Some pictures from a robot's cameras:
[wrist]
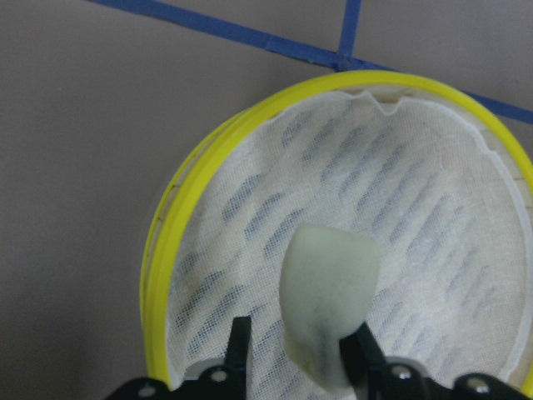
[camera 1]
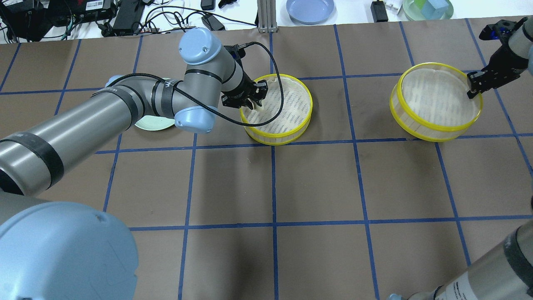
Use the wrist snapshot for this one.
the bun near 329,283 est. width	0.035 meters
